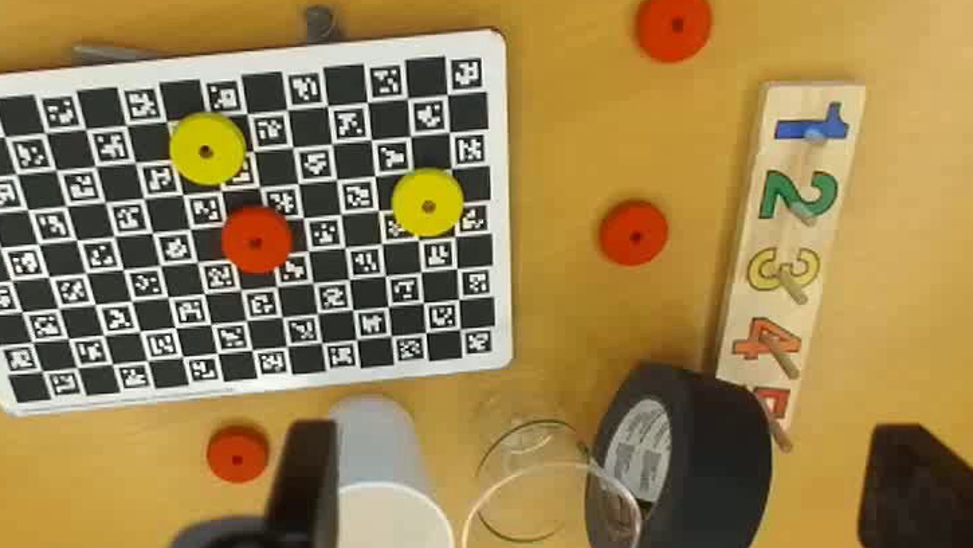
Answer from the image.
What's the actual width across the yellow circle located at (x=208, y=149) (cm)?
Approximately 3.7 centimeters
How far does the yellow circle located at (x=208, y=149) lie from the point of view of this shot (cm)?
Approximately 49.3 centimeters
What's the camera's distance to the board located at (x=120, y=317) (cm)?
Approximately 54.5 centimeters
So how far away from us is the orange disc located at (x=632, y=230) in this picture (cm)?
Approximately 54.6 centimeters
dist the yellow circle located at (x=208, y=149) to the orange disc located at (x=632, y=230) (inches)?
Approximately 9.2 inches
